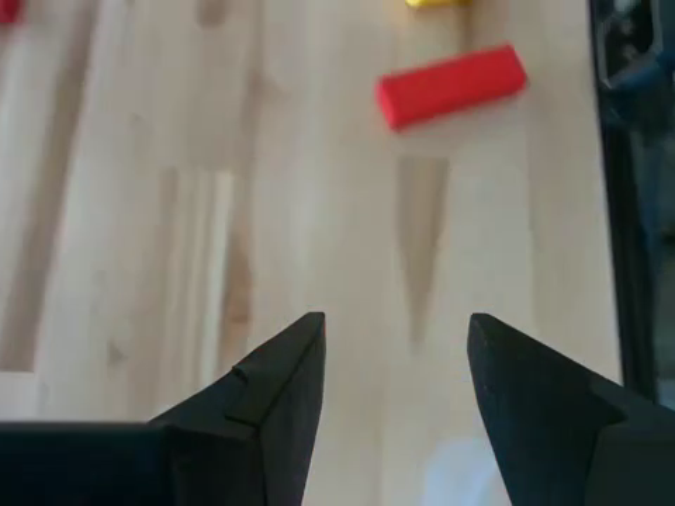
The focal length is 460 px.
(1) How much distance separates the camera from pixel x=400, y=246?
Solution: 26.0 cm
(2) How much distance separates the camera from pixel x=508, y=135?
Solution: 28.1 cm
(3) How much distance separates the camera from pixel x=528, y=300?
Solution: 25.8 cm
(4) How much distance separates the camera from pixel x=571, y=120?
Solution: 28.7 cm
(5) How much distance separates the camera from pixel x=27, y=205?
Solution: 25.1 cm
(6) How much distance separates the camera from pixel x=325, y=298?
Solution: 25.1 cm
